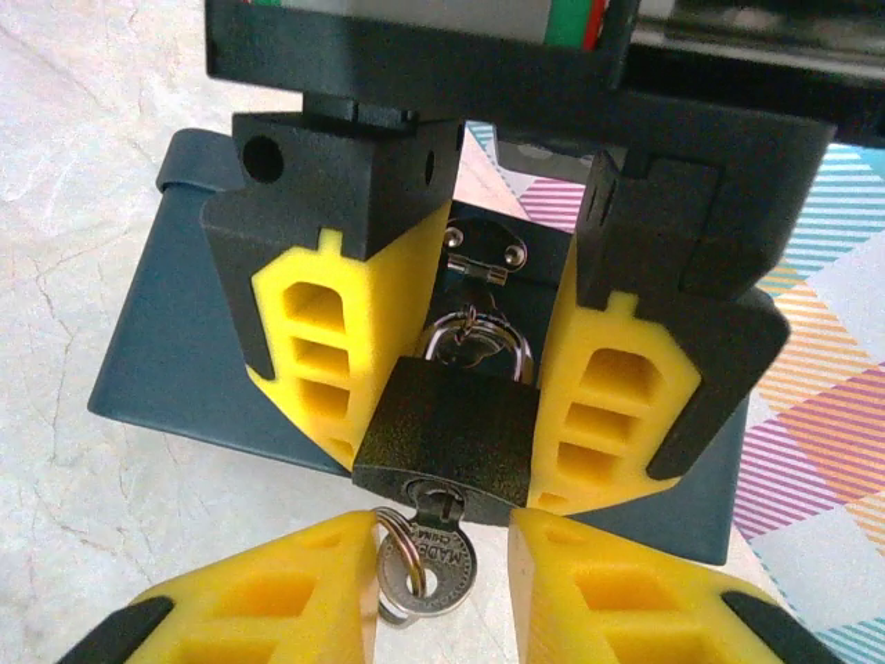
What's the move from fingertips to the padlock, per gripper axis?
Left by 0 mm, up by 13 mm, forward by 14 mm

